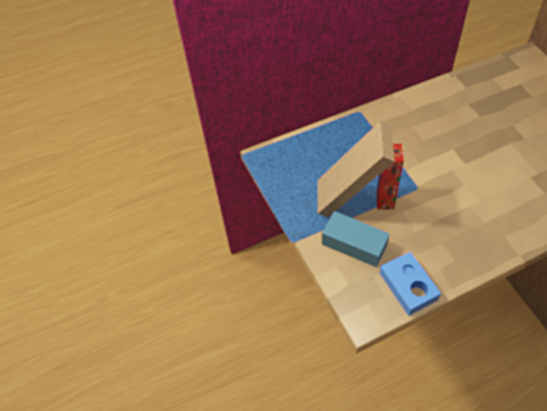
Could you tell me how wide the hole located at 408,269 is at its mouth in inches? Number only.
0.9
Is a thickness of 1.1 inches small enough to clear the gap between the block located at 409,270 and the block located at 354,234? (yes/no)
no
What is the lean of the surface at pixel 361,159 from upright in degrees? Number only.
33
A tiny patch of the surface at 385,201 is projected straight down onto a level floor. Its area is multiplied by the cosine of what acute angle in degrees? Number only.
90
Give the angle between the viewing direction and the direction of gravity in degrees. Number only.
36
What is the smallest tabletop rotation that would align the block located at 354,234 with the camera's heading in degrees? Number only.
57
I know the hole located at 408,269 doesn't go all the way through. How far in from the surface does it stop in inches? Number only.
0.3
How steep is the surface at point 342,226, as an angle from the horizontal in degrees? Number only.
0
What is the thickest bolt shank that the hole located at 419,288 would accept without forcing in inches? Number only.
1.3
